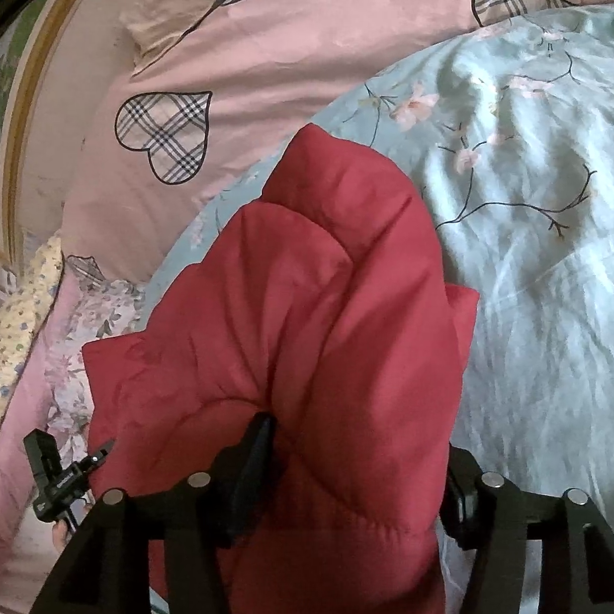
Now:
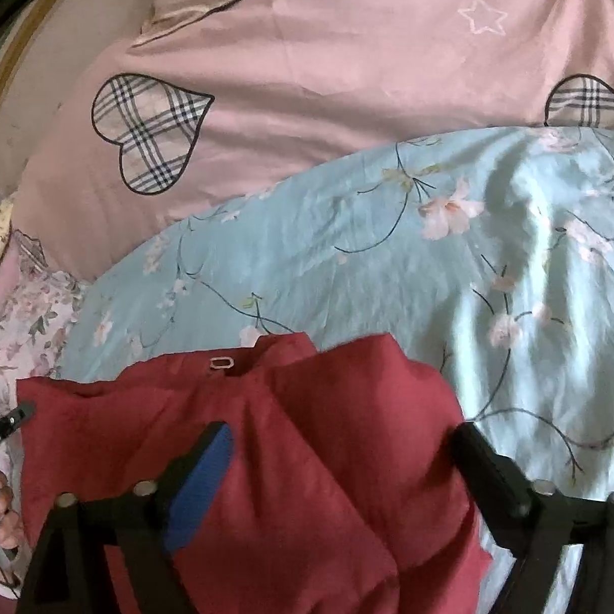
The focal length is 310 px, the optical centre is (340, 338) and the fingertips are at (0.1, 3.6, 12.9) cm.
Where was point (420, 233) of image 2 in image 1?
[395, 130]
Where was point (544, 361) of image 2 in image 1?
[504, 164]
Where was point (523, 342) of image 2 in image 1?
[483, 161]
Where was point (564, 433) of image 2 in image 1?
[540, 206]
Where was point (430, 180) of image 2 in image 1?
[393, 93]
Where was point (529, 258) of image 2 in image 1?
[475, 109]
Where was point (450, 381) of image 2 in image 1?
[427, 204]
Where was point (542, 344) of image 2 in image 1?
[500, 156]
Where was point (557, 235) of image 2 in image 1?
[503, 92]
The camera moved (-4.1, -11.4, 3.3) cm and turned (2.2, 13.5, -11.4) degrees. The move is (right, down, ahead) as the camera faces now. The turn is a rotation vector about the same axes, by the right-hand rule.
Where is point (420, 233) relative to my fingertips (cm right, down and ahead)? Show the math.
Match in image 1: (395, 130)
Lens distortion: too large to triangulate
Depth ≈ 27.7 cm
Right of the camera ≈ 7.6 cm
Down from the camera ≈ -10.1 cm
Offset = (right, down, depth) - fingertips = (7.6, -10.1, 27.7) - (0.1, 3.6, 12.9) = (7.5, -13.7, 14.8) cm
Would closing now pinch that exact spot? no
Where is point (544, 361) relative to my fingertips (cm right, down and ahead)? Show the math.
Match in image 1: (504, 164)
Lens distortion: too large to triangulate
Depth ≈ 17.8 cm
Right of the camera ≈ 13.9 cm
Down from the camera ≈ 1.6 cm
Offset = (right, down, depth) - fingertips = (13.9, 1.6, 17.8) - (0.1, 3.6, 12.9) = (13.8, -2.0, 4.9) cm
Would closing now pinch that exact spot? no
